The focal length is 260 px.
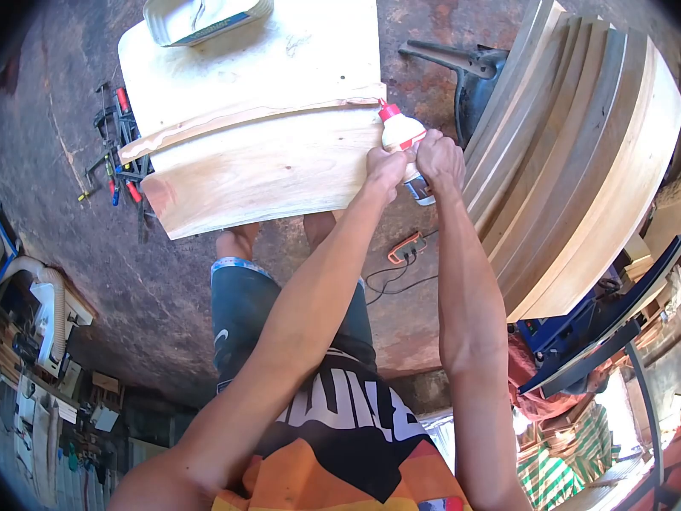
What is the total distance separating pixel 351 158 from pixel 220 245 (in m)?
0.345

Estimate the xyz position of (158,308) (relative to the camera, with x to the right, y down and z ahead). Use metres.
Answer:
(-1.217, 0.333, 1.412)

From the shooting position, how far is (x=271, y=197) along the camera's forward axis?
20.46 inches

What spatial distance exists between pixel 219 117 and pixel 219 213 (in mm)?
217

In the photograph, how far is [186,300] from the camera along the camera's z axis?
1.391 meters

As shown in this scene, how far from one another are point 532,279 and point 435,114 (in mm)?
748

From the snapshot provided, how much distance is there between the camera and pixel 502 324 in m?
0.234

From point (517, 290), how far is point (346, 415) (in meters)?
0.340

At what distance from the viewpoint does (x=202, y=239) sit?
1.109 m

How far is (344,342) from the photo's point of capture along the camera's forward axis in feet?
1.565

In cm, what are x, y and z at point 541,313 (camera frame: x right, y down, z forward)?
(38.8, 10.7, 39.0)

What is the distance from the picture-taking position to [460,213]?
12.83 inches

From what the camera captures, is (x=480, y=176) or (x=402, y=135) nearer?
(x=402, y=135)

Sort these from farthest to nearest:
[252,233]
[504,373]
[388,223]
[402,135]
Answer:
1. [388,223]
2. [252,233]
3. [402,135]
4. [504,373]

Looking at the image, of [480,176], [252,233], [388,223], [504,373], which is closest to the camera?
[504,373]

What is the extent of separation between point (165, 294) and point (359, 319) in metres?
1.374

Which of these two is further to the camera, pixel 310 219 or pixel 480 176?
pixel 310 219

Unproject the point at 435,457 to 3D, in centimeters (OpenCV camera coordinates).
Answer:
(8.9, 19.1, 18.2)

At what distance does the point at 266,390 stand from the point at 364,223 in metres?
0.235

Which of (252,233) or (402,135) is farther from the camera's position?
(252,233)

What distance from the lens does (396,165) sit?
36.8 centimetres

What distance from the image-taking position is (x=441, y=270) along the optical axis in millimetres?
316

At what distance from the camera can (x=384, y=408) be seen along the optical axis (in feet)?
0.805
